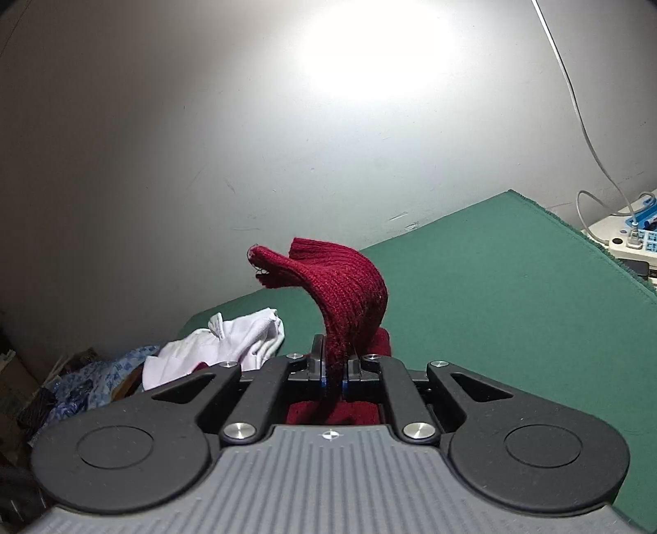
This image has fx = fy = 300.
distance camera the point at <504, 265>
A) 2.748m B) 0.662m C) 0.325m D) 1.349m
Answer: C) 0.325m
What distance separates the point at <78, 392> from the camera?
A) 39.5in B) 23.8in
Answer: B) 23.8in
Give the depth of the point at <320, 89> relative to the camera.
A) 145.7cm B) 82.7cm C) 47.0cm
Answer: C) 47.0cm
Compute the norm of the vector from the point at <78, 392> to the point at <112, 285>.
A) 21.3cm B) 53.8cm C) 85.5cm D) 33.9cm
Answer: D) 33.9cm
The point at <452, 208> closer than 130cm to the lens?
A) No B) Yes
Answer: B) Yes
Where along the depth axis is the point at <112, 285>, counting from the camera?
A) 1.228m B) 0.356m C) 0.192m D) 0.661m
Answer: D) 0.661m
